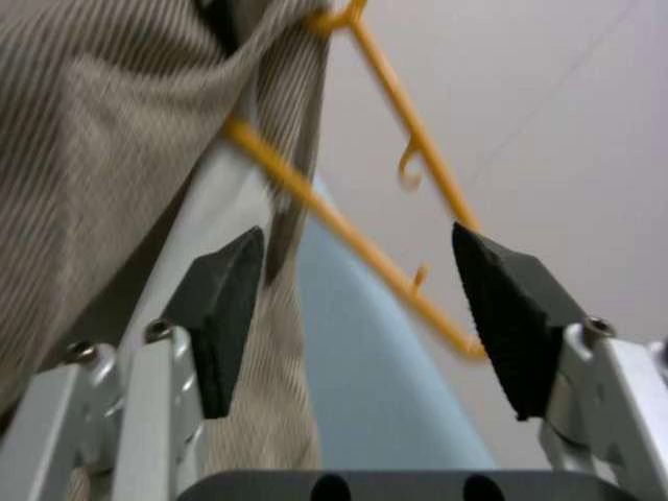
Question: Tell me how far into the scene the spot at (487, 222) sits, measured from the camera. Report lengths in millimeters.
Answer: About 628 millimetres

